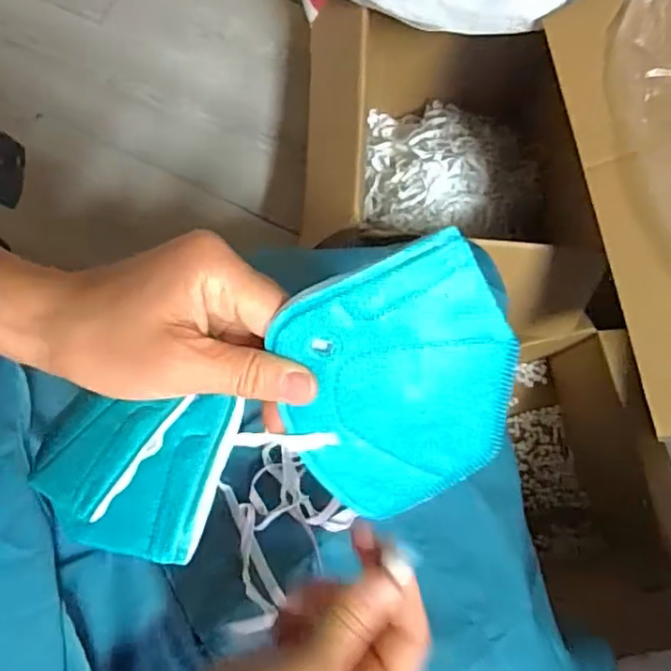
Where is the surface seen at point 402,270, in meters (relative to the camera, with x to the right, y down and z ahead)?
(0.026, -0.025, 0.236)

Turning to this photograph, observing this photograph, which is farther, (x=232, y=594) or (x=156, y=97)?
(x=156, y=97)

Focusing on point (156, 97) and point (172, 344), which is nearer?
point (172, 344)

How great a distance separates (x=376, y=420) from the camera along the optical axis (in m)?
0.27

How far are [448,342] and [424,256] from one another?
0.04 meters

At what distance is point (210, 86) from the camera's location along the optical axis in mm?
1049

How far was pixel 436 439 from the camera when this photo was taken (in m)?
0.27

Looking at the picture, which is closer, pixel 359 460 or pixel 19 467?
pixel 359 460

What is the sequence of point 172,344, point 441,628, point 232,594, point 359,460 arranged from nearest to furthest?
point 172,344 → point 359,460 → point 232,594 → point 441,628

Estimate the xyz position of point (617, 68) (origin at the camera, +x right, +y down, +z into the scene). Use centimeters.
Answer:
(24.2, -22.9, 53.5)

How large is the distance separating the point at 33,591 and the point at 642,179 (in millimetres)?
530

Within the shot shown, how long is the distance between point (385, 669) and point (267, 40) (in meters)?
1.04

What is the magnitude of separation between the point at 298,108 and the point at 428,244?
2.859 ft

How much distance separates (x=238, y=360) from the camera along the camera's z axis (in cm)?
25.5

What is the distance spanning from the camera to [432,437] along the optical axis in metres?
0.27

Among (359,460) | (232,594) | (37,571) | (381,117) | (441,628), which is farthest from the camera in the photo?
(381,117)

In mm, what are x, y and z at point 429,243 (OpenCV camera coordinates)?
(36, -35, 233)

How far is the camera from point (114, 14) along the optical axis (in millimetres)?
1068

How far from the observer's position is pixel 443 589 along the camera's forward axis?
441 mm

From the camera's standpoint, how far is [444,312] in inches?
9.63

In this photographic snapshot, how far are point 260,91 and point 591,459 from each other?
788 millimetres

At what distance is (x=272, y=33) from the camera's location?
1.07 m

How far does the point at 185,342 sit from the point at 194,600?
0.672 ft
